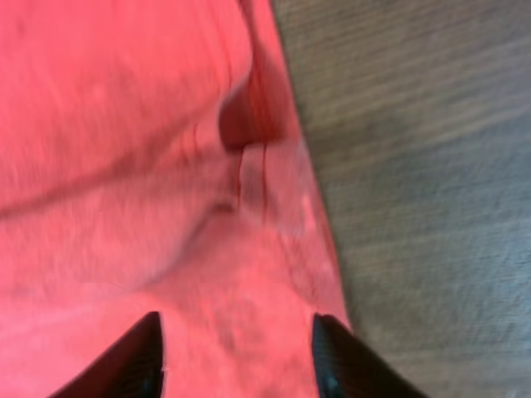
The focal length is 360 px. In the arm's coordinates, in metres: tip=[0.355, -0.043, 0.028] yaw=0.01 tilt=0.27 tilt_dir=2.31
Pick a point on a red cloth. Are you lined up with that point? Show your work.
Red cloth: pixel (107, 198)
Where the gripper would land: (265, 266)
Gap right in the image ≈ -0.064 m
Gap up in the image ≈ 0.023 m
Image right, in the arm's axes = (cos(yaw), sin(yaw)) = (cos(0.01), sin(0.01)) = (1.000, 0.010)
Image up, in the arm's axes = (-sin(yaw), cos(yaw)) = (-0.010, 1.000)
Move = gap right * image right + gap up * image up = -0.064 * (1.000, 0.010) + 0.023 * (-0.010, 1.000) = (-0.064, 0.022) m
Target = tip + move = (0.355, -0.043) + (-0.064, 0.022) = (0.291, -0.021) m
Distance to move = sqrt((-0.064)^2 + 0.022^2) = 0.068 m
Lined up (within 0.02 m)? 0.068 >= 0.02, so no
